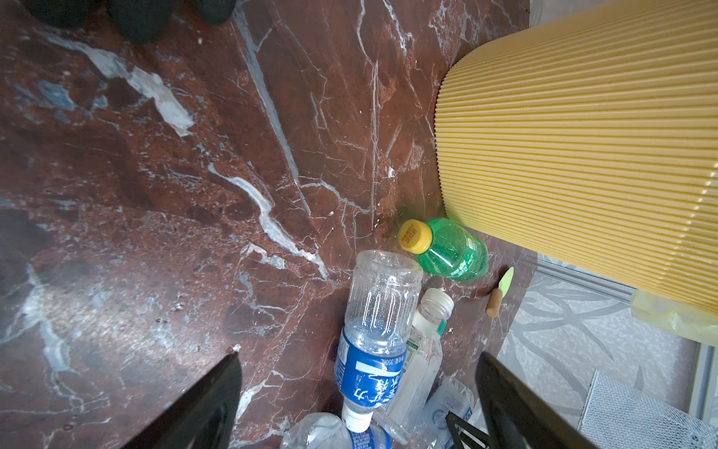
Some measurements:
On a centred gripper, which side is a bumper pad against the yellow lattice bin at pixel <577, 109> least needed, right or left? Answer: Left.
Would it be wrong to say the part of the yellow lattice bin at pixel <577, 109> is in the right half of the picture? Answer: No.
